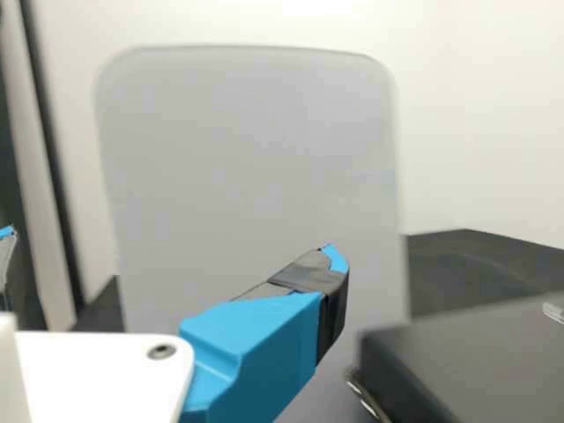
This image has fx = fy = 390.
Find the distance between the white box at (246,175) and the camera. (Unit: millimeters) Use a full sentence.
The white box at (246,175) appears at a camera distance of 344 mm.
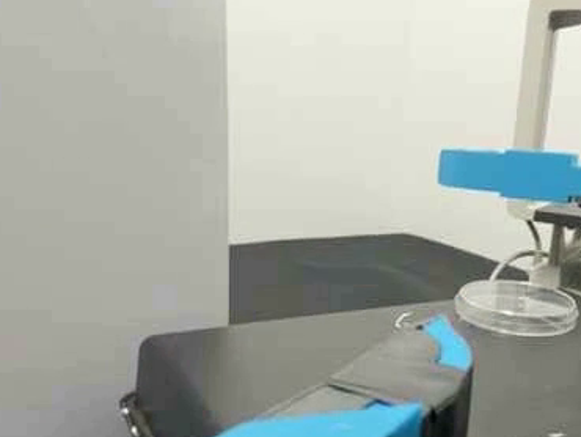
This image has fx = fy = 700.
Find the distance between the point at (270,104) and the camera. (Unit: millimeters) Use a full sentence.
The point at (270,104) appears at a camera distance of 1354 mm.
